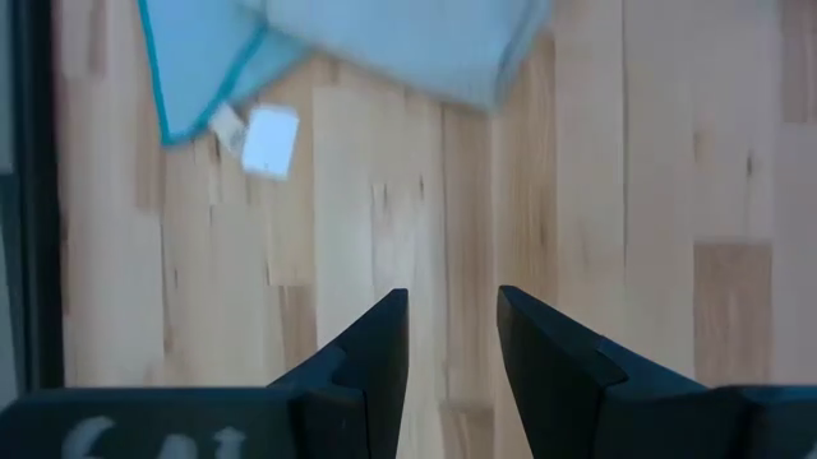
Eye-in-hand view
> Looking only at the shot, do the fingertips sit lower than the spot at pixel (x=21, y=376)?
no
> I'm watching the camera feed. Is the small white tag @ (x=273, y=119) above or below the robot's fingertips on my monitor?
above
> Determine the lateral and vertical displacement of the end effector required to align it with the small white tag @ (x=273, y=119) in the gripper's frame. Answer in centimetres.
11.6 centimetres left; 3.1 centimetres up
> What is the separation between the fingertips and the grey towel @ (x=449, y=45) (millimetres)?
238 millimetres
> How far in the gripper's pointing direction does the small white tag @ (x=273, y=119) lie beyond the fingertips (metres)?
0.227 metres
